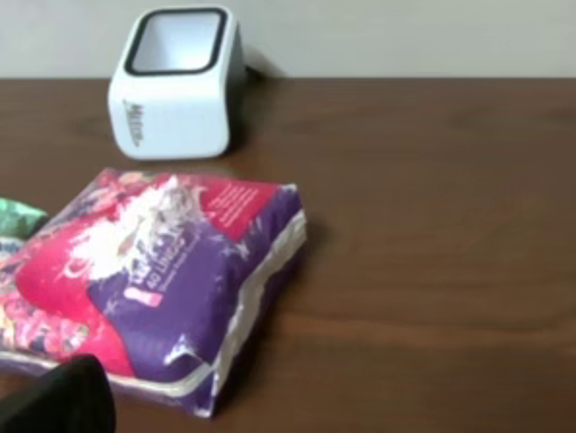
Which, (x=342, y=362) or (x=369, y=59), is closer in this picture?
(x=342, y=362)

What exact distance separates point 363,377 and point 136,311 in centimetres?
10.8

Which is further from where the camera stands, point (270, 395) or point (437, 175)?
point (437, 175)

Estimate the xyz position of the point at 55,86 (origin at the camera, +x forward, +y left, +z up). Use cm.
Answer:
(66.5, 22.3, 12.9)

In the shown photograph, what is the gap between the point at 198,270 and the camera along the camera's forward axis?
1.005 feet

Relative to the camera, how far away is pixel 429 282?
357 millimetres

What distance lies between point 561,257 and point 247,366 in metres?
0.19

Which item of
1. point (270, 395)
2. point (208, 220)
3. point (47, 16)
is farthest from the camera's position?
point (47, 16)

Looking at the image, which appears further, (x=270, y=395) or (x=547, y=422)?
(x=270, y=395)

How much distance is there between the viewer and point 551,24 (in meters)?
0.52

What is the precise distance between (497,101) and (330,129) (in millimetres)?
151

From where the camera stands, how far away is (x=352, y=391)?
0.30m

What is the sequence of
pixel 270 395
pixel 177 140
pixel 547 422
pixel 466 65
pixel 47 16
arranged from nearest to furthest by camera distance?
1. pixel 547 422
2. pixel 270 395
3. pixel 177 140
4. pixel 466 65
5. pixel 47 16

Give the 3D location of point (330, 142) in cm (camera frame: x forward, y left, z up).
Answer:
(50.7, -3.5, 5.9)

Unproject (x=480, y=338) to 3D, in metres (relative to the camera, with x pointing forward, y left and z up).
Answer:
(0.317, -0.099, -0.063)

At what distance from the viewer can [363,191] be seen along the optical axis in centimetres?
44.2

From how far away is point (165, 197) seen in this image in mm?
346

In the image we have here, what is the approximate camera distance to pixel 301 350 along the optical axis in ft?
1.08

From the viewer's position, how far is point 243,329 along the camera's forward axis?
0.32 metres

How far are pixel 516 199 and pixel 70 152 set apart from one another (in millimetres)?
353

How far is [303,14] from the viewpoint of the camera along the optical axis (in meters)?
0.57

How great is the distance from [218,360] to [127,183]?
0.444 feet

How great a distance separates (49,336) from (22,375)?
6.1 centimetres
